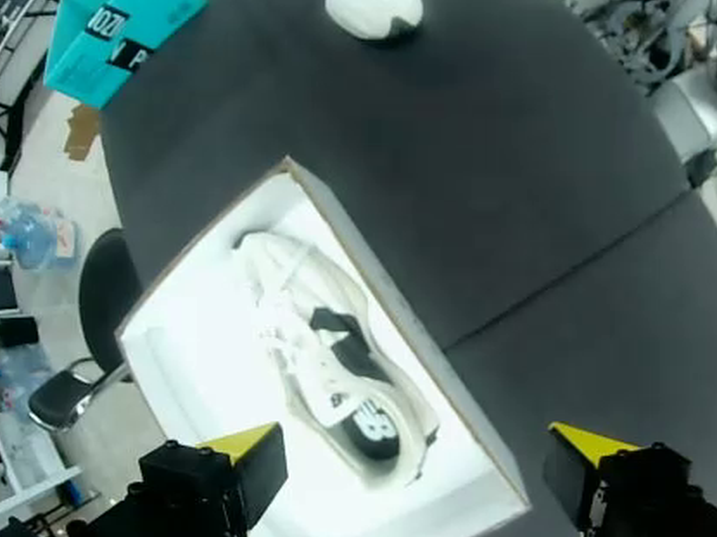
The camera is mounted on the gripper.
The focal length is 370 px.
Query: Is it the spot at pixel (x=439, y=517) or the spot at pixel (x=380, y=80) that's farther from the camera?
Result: the spot at pixel (x=380, y=80)
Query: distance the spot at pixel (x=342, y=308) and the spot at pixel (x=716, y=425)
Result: 50.6 centimetres
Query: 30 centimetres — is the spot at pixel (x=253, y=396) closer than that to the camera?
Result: no
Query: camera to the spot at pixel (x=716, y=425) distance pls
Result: 26.6 centimetres
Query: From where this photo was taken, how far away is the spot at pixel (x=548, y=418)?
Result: 33.2 centimetres
